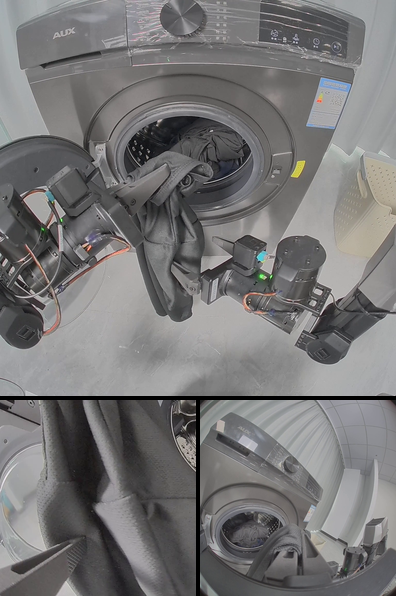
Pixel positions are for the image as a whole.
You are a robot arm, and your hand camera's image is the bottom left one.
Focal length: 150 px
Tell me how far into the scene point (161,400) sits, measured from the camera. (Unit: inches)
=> 8.0 in.
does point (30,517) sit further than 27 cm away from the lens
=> Yes.
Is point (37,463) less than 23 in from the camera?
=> Yes.
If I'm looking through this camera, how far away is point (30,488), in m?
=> 0.354 m.
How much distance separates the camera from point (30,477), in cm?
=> 34.2 cm.
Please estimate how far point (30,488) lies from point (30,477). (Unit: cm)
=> 2.5 cm.
